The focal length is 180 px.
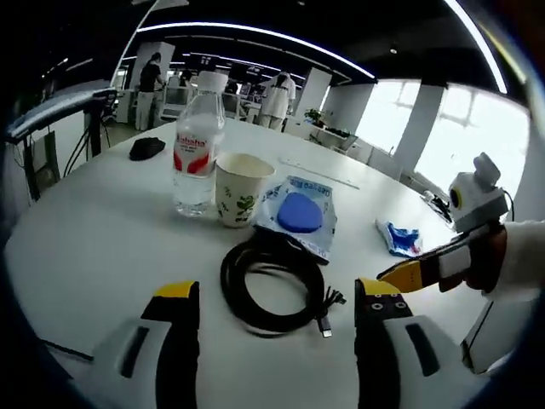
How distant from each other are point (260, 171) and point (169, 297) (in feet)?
0.607

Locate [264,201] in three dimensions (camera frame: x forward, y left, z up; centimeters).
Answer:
(29.1, 2.1, 0.3)

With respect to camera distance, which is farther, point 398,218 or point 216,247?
point 398,218

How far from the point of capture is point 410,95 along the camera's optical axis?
235.3 cm

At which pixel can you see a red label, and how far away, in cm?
(197, 146), 16.5 cm

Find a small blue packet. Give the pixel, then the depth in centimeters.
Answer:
(399, 238), 32.5 centimeters

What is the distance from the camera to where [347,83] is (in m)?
4.819

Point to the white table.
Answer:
(102, 230)

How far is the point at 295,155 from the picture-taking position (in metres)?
0.652

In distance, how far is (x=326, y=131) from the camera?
3294 mm

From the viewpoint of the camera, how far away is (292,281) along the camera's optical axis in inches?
7.31

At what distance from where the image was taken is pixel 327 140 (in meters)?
3.715

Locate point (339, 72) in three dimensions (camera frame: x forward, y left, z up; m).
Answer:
(4.271, -1.940, 4.111)

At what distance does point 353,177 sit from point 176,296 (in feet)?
2.375

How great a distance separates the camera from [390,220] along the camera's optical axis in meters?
0.445

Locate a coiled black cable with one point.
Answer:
(271, 288)

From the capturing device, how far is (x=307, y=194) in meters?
0.354

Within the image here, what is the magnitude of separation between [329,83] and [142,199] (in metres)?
6.971

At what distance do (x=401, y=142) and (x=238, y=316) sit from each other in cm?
360.6

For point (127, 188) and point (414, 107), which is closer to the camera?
point (127, 188)

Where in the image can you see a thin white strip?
(319,173)

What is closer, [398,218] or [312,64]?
[398,218]
